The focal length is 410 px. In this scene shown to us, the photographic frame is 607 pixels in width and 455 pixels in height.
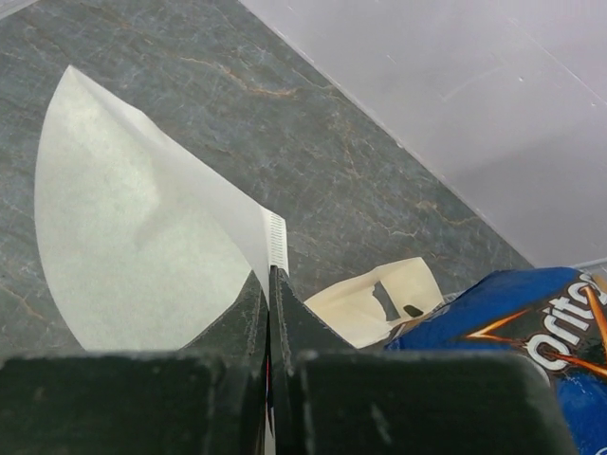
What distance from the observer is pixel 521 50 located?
47.0 cm

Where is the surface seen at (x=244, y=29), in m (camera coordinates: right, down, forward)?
(-0.095, -0.313, 0.640)

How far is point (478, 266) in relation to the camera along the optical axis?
62.7 cm

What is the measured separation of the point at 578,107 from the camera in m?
0.47

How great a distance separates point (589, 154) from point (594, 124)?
0.04 metres

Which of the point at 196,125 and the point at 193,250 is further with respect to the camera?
the point at 196,125

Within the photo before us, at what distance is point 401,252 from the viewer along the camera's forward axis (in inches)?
23.37

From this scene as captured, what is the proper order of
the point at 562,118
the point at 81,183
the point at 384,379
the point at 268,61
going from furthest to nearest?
the point at 268,61
the point at 562,118
the point at 81,183
the point at 384,379

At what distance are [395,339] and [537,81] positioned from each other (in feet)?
1.15

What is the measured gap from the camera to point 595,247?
1.896 feet

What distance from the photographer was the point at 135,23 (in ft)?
1.92

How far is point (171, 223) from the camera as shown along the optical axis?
13.6 centimetres

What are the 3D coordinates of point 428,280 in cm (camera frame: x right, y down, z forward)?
(13.1, 5.6, 44.5)

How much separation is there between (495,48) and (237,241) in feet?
1.54

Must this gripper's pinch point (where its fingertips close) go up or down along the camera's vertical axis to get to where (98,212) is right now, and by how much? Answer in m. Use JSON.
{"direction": "up", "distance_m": 0.023}

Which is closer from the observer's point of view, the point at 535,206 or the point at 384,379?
the point at 384,379

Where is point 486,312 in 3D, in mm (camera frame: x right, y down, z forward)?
(142, 67, 330)

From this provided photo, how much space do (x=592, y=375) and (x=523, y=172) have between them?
1.147ft

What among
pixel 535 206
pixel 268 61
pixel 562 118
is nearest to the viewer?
pixel 562 118

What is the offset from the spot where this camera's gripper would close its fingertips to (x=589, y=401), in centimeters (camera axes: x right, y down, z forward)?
(19.6, 9.4, 12.6)

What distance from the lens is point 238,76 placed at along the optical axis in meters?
0.61

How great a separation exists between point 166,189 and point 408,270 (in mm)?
353

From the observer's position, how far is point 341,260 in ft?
1.84

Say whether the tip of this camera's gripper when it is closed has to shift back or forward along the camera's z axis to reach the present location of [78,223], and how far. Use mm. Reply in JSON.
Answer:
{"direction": "back", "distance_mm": 23}

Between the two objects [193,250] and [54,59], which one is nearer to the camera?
[193,250]

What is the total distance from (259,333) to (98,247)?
7.2cm

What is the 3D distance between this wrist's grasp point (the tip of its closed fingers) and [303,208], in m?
0.42
